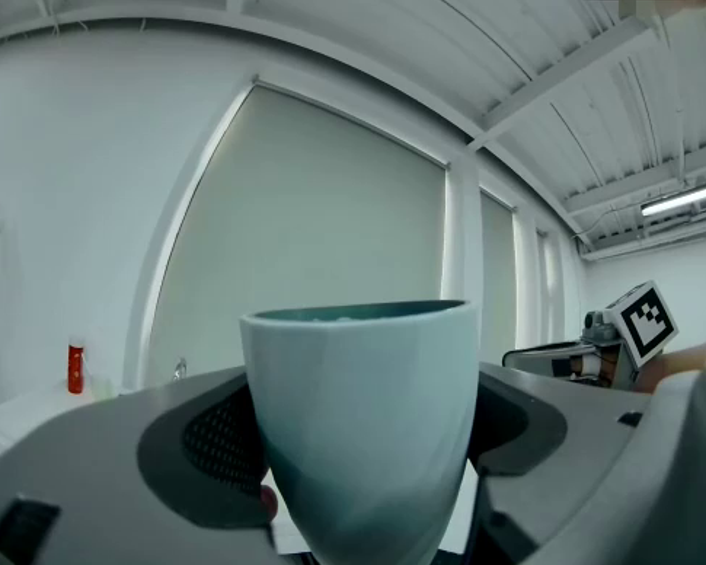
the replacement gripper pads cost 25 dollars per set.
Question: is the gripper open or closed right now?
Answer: it's partly open, with its fingers on either side of the object it's handling.

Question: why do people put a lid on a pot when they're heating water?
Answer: it traps the heat so the water boils faster.

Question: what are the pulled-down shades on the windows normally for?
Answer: blocking out light

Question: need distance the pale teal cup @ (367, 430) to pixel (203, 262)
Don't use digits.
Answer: one hundred six centimetres

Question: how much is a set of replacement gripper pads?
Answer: a set costs 25 dollars.

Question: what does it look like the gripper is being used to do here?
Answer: it seems to be picking up or moving a cup.

